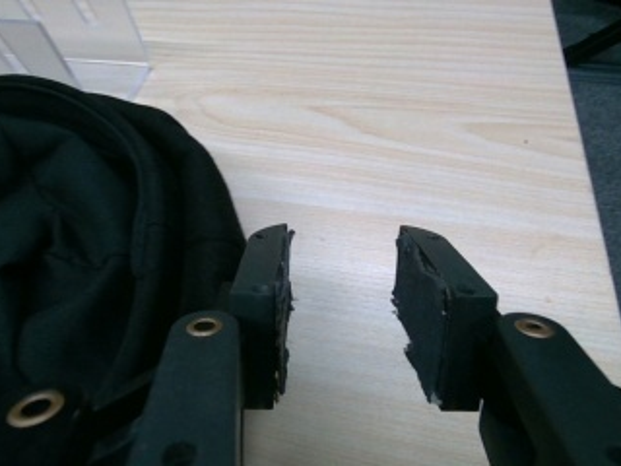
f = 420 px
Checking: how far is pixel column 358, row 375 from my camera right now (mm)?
around 161 mm
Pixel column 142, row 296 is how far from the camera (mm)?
around 121 mm
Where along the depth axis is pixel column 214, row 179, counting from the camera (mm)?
around 151 mm
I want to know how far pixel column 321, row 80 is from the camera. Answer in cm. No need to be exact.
around 26 cm
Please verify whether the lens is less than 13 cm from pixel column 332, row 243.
no
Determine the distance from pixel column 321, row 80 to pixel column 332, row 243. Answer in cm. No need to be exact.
around 12 cm
